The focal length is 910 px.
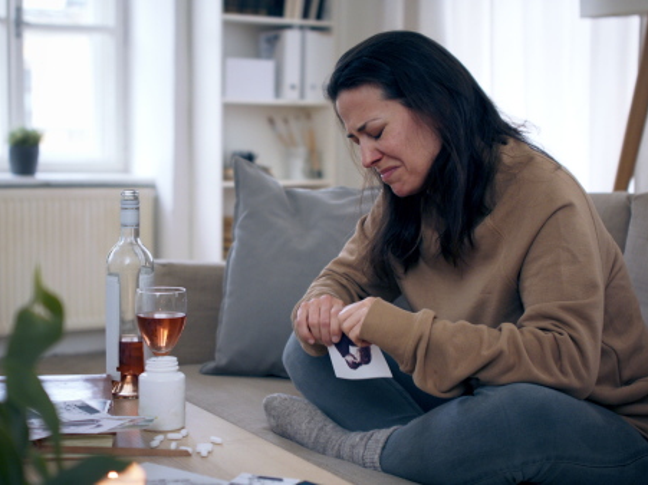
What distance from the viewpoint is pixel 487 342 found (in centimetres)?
137

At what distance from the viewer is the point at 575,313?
1.39 metres

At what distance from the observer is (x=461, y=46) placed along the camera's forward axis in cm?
363

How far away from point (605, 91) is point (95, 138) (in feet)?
7.93

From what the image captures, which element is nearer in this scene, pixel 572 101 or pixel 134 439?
pixel 134 439

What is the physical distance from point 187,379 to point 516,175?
2.88 feet

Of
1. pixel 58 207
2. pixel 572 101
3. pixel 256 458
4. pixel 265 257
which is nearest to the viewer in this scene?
pixel 256 458

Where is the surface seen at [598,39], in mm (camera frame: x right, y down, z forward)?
(918, -681, 3097)

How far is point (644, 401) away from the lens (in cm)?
149

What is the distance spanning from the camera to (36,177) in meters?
3.99

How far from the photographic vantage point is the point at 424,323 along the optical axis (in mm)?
1407

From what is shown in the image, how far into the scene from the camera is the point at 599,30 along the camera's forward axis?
309 centimetres

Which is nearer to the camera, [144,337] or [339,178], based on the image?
[144,337]

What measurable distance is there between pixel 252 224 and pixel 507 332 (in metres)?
0.88

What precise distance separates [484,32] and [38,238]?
6.67 feet

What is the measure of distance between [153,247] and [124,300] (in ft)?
9.17

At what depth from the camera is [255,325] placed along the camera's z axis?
2.03 m

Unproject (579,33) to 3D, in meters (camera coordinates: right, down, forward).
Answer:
(0.88, -0.72, 3.17)

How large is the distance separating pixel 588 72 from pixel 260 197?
152cm

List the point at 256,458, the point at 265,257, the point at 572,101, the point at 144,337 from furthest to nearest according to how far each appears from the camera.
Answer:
the point at 572,101, the point at 265,257, the point at 144,337, the point at 256,458

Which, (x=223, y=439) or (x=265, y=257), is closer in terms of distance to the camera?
(x=223, y=439)

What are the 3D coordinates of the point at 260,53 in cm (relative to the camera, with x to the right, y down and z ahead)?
(-29, -88, 423)

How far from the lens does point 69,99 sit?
4317 millimetres
